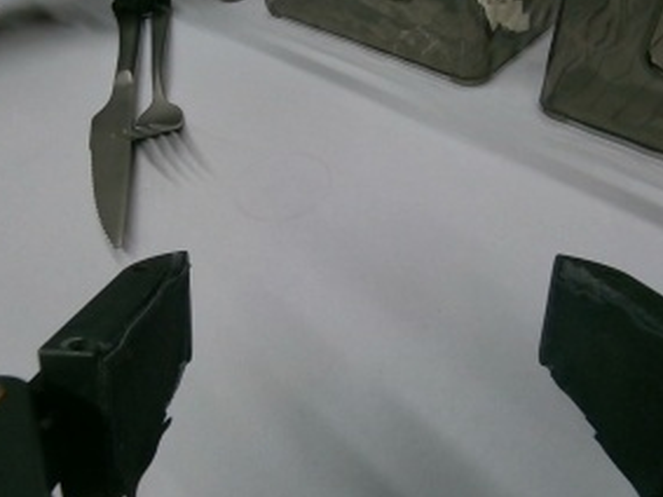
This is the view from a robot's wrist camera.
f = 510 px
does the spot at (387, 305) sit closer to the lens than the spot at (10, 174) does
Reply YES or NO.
YES
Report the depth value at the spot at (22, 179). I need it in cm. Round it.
Its depth is about 23 centimetres.
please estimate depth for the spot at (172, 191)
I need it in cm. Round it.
Somewhere near 21 centimetres.
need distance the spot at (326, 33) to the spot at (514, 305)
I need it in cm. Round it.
Around 19 centimetres.
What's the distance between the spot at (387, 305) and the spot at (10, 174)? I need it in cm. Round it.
That's roughly 19 centimetres.
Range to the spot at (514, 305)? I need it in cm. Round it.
It's roughly 16 centimetres from the lens.
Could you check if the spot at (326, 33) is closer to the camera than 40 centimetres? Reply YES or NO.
YES
